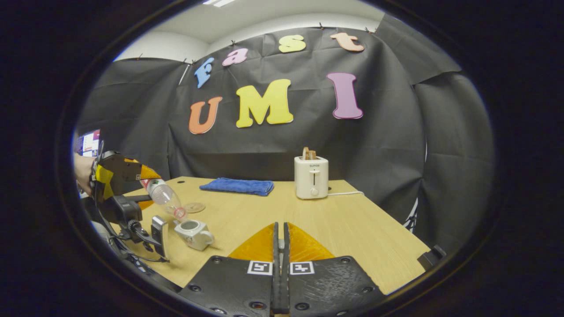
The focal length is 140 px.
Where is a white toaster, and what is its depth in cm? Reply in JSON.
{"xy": [310, 168], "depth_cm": 49.8}
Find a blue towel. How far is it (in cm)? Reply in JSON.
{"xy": [259, 187], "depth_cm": 62.4}
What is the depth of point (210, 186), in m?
0.630
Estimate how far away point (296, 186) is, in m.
0.554
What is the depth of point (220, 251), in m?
0.212
